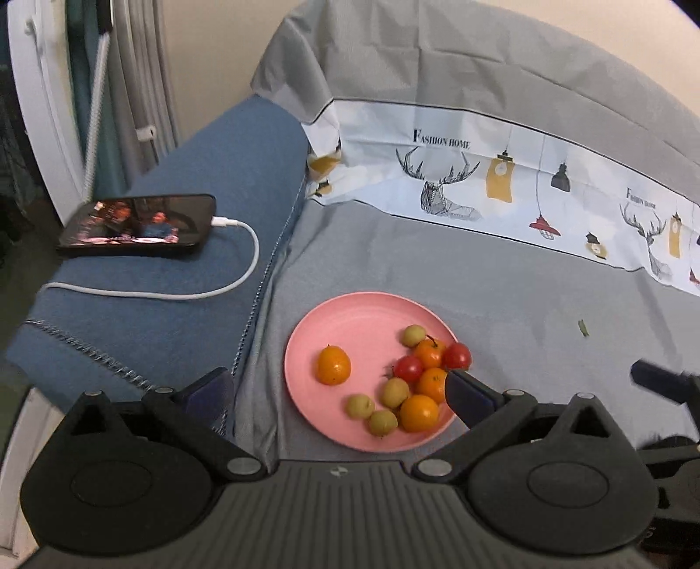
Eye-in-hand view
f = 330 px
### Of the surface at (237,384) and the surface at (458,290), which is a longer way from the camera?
The surface at (458,290).

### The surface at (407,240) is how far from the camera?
51.7 cm.

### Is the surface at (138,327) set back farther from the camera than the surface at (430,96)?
No.

